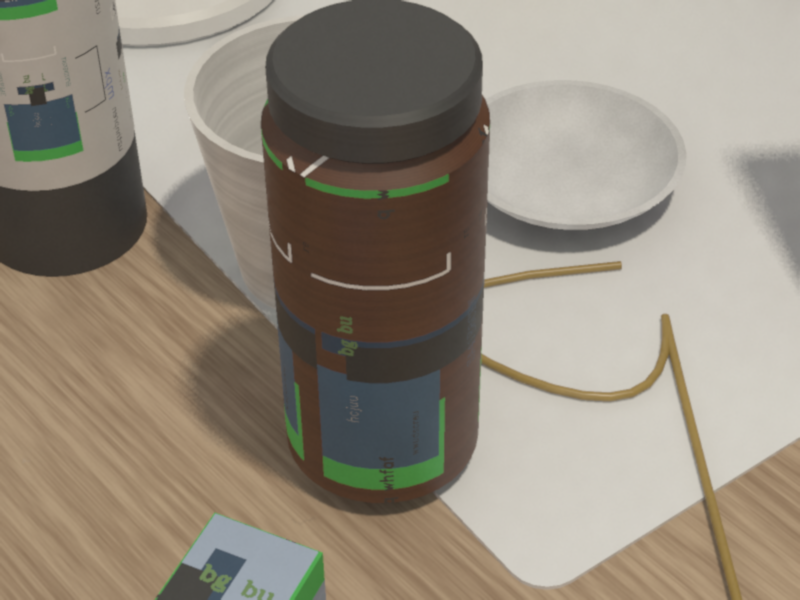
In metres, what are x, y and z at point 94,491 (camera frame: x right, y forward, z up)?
(-0.095, 0.503, -0.060)

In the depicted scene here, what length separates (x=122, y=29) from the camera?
26.22 inches

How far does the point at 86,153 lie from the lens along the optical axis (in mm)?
543

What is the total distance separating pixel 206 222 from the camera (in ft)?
1.95

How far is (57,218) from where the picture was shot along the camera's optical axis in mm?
556

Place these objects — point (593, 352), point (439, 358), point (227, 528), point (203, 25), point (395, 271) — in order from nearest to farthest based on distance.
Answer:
point (227, 528), point (395, 271), point (439, 358), point (593, 352), point (203, 25)

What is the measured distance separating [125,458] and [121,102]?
0.405 feet

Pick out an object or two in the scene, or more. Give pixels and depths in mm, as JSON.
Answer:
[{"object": "jar", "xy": [378, 243], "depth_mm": 416}]

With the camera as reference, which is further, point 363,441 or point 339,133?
point 363,441

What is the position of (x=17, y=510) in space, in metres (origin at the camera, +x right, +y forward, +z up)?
(-0.118, 0.497, -0.065)

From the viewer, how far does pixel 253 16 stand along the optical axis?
690mm

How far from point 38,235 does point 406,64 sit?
202 mm

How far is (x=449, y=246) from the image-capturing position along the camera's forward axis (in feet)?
1.40

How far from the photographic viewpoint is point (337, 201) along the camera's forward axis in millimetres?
408

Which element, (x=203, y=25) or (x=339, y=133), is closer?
(x=339, y=133)

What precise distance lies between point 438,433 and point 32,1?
18.2 centimetres

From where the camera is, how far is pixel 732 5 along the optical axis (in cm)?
69.3

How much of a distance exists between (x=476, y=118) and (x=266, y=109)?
56 millimetres
